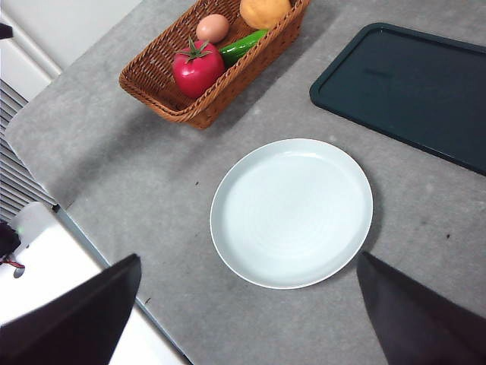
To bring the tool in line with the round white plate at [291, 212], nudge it right.
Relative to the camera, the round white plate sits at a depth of 40 centimeters.
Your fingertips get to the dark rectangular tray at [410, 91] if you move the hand 20 centimeters to the right, 2 centimeters up and 33 centimeters forward.
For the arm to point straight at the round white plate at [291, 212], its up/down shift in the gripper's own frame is 10 centimeters down.
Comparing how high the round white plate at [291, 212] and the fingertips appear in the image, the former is higher.
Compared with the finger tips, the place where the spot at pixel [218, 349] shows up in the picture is lower.
